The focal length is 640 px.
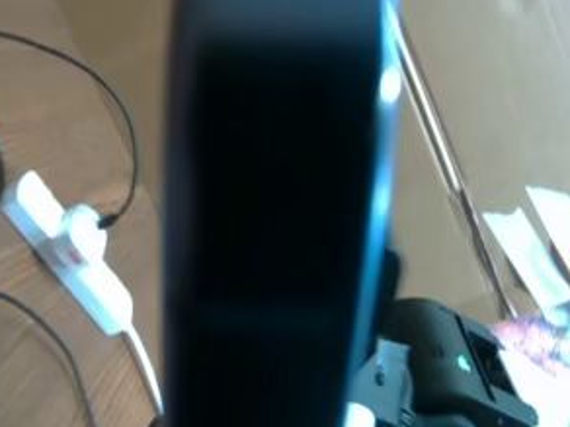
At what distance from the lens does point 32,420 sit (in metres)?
0.515

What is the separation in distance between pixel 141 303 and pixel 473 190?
51.1 centimetres

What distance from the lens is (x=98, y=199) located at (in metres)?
0.810

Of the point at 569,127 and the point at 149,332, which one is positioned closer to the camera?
the point at 149,332

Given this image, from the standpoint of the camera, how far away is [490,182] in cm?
97.1

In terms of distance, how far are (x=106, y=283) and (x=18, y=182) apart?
15.5 centimetres

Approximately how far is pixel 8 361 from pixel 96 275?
169 mm

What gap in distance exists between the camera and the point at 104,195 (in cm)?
83.6

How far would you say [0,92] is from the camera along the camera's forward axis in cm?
67.5

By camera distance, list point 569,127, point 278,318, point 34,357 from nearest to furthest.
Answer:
point 278,318, point 34,357, point 569,127

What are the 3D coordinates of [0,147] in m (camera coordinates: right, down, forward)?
(-0.296, -0.070, 0.631)

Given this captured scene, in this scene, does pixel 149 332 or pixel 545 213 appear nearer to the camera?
pixel 149 332

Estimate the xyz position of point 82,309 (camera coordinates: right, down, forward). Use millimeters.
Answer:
(-219, 104, 664)

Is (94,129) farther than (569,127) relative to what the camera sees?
No

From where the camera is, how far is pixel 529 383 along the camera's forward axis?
13.66 inches

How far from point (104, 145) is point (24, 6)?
21.7 cm

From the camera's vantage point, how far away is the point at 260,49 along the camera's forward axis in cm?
4.1

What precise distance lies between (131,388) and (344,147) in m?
0.714

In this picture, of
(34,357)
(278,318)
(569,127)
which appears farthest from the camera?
(569,127)

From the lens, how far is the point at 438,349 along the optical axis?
0.323 metres

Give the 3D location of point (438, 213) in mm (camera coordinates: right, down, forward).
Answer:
(225, 0, 987)

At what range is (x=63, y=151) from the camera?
770 millimetres

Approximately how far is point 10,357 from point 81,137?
1.281 feet
